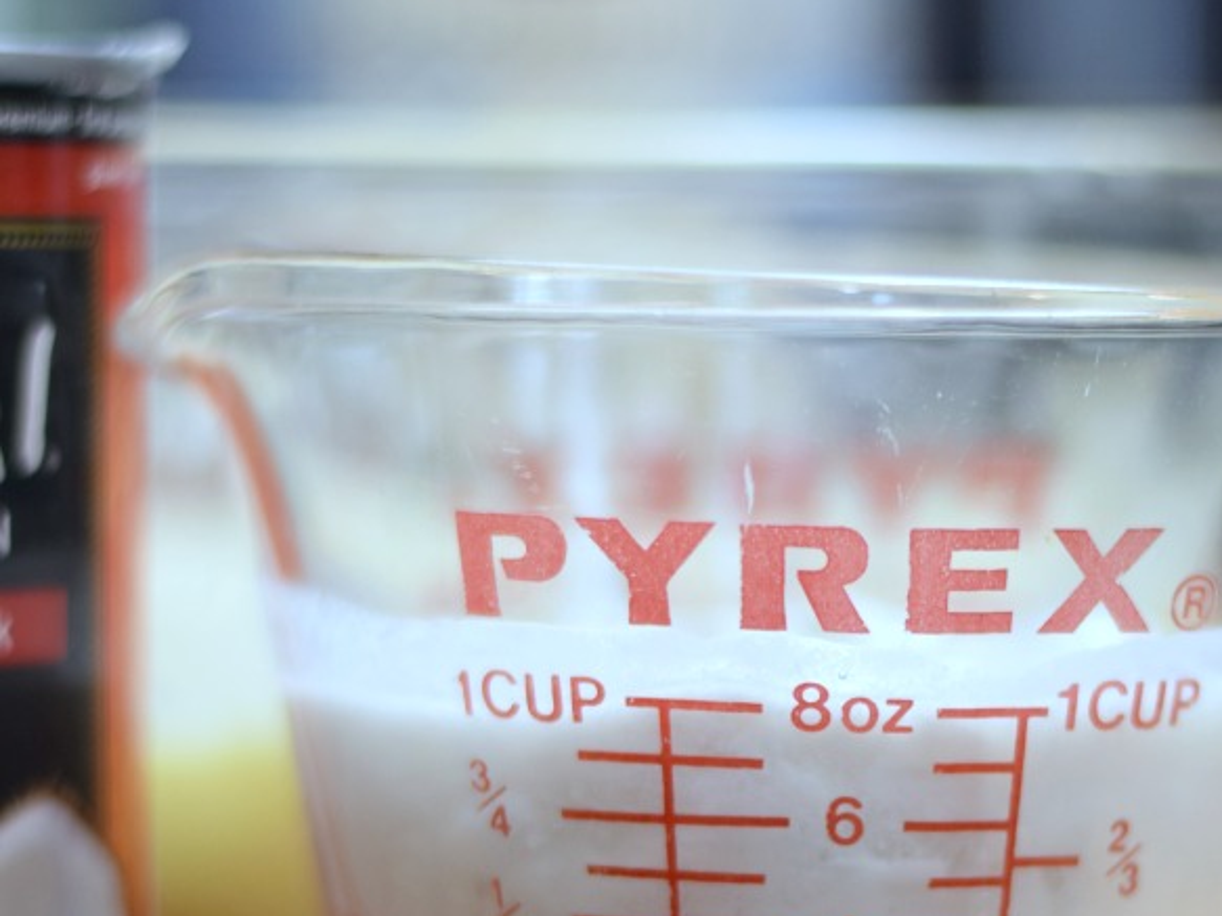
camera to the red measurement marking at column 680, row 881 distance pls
Around 0.279 m
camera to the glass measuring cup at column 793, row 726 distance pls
Around 0.276 m
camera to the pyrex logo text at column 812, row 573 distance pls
Around 0.277 m
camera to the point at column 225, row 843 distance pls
Around 0.363 m
